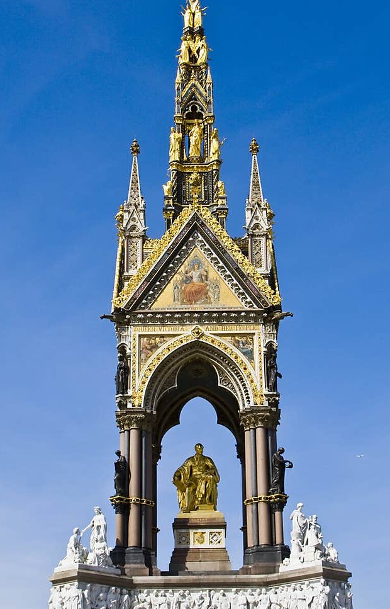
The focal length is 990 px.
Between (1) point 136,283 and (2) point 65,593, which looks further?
(1) point 136,283

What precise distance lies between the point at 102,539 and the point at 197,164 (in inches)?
583

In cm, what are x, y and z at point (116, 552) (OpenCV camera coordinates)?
(-243, 768, 3096)

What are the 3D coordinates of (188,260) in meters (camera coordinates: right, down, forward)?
(-0.23, -1.52, 34.00)

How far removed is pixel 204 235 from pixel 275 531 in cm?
1024

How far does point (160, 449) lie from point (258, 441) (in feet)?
17.2

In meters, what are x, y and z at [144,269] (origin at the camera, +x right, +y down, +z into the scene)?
(-1.73, -1.18, 33.65)

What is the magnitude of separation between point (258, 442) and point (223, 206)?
9085mm

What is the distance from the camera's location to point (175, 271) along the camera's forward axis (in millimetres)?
33832

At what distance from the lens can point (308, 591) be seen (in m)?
28.4

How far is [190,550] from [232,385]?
5.48 m

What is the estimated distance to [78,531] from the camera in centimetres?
2922

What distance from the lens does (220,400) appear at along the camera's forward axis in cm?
3656

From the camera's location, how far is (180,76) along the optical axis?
39003mm

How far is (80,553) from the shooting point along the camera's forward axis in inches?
1143

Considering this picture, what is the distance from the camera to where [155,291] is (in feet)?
110

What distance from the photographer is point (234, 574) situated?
100 feet

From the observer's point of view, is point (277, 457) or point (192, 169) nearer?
point (277, 457)

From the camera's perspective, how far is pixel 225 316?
109ft

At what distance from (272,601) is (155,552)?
16.4 ft
